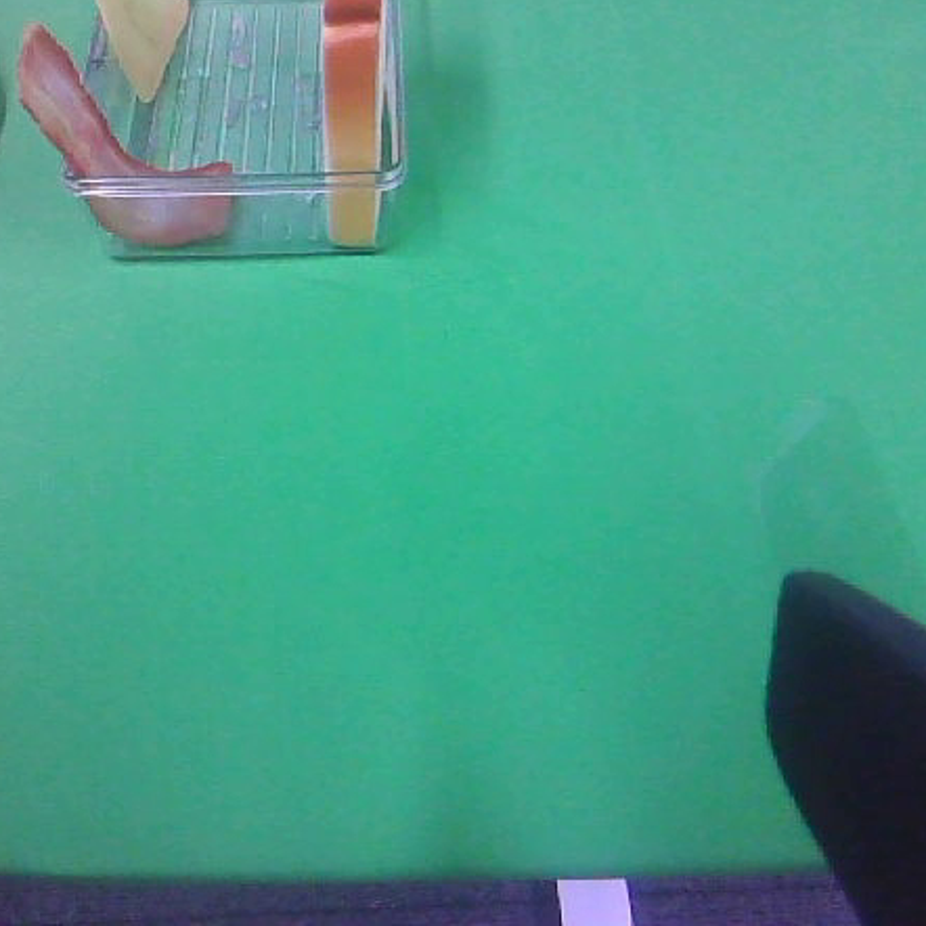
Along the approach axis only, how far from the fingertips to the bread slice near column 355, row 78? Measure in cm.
~27.8 centimetres
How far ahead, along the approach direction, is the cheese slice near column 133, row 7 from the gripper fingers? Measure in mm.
~403 millimetres
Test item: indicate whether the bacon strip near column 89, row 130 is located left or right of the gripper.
left
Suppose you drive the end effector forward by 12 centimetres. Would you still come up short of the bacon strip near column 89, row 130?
yes
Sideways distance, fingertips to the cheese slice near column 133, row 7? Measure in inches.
left by 3.7 inches
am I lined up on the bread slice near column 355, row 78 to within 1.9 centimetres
no
